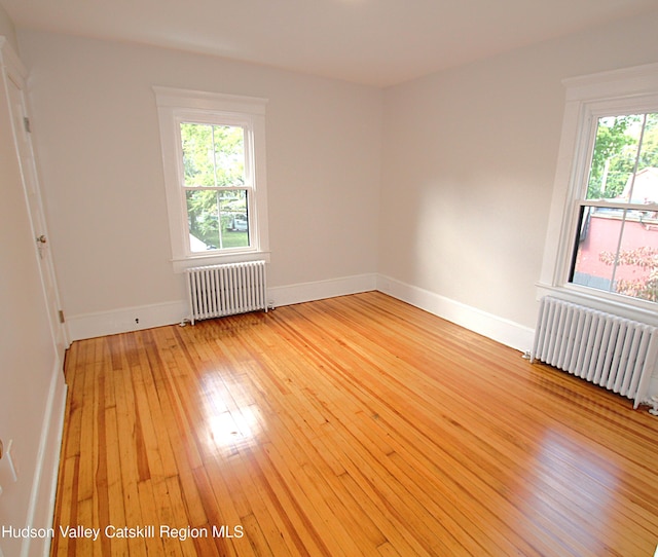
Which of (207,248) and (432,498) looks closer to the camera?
(432,498)

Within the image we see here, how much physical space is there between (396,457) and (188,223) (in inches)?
124

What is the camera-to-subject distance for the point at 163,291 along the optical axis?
4109 millimetres

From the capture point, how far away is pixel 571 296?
10.4 ft

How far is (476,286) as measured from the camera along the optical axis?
4047 mm

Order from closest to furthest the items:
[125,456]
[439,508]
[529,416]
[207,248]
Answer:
[439,508]
[125,456]
[529,416]
[207,248]

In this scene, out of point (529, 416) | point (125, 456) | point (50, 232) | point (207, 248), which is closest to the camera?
point (125, 456)

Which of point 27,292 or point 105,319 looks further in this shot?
point 105,319

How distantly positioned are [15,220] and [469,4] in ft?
10.5

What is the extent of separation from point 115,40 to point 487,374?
4.41m

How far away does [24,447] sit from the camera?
1.67m

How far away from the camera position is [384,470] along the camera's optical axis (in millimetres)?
2141

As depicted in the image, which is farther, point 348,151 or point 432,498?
point 348,151

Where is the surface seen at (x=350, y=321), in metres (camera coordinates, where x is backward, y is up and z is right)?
(-4.41, -0.50, 0.25)

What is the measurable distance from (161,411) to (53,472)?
2.31ft

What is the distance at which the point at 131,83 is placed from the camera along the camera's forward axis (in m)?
3.54

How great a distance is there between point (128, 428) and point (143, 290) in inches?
73.1

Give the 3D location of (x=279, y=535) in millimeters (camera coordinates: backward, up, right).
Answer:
(-1746, -1195, -231)

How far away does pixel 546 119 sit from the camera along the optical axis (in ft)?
10.4

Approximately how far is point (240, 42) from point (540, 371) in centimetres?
391

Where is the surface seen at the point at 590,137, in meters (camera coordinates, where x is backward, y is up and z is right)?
(-2.97, 1.12, 2.06)

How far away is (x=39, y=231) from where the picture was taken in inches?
123

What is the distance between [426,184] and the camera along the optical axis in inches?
178
